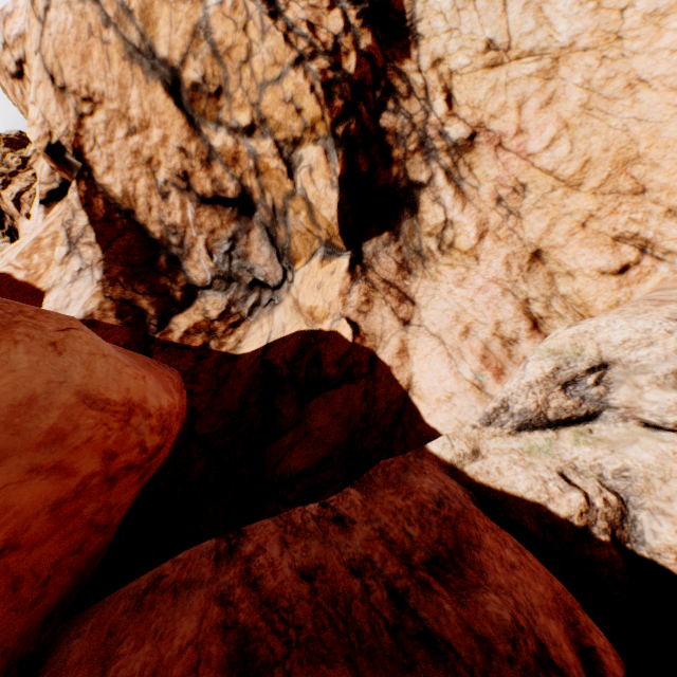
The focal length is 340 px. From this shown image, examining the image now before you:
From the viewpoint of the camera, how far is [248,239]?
13.7 meters

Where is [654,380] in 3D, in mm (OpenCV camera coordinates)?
(5506, 729, 5902)

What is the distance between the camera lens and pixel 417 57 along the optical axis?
37.9ft

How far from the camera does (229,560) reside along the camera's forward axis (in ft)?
16.3

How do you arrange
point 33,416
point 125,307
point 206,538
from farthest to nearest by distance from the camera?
point 125,307
point 206,538
point 33,416

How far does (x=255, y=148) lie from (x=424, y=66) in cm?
638

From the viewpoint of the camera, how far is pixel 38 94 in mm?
13969

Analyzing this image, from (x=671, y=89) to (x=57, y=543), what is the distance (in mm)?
17067

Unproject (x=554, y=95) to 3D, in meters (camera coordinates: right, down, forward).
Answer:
(6.69, -7.50, 10.46)

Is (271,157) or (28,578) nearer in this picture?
(28,578)

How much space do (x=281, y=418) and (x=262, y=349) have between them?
9.49ft

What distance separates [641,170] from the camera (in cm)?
950

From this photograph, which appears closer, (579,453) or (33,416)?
(33,416)

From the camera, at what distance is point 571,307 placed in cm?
960

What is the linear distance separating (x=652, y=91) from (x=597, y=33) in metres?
2.66

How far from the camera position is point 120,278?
13328 mm

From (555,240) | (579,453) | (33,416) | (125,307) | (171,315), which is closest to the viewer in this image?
(33,416)

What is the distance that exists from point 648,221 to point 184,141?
1517cm

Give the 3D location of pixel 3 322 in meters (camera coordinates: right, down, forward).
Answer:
(-4.26, -0.21, 4.31)

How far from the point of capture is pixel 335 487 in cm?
816

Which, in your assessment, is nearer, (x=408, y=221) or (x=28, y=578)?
(x=28, y=578)

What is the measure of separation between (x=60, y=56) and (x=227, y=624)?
19.2 meters

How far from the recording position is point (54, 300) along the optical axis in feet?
42.5
